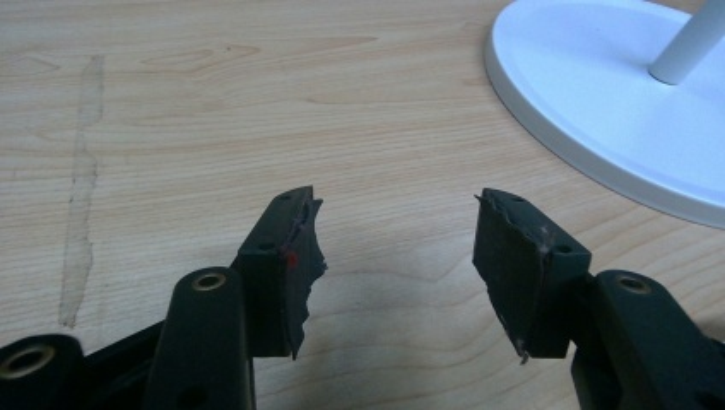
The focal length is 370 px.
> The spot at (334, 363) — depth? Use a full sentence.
In camera coordinates, the spot at (334, 363) has a depth of 118 mm.
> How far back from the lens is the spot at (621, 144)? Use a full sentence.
From the viewpoint of this photo, the spot at (621, 144) is 179 mm away.
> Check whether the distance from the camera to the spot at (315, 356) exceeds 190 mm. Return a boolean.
false
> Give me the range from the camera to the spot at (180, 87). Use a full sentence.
From where the picture was taken, the spot at (180, 87) is about 188 mm away.
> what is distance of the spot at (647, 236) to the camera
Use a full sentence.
The estimated depth of the spot at (647, 236) from the camera is 162 mm.
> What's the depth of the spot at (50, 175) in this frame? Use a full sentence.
The camera depth at the spot at (50, 175) is 150 mm.
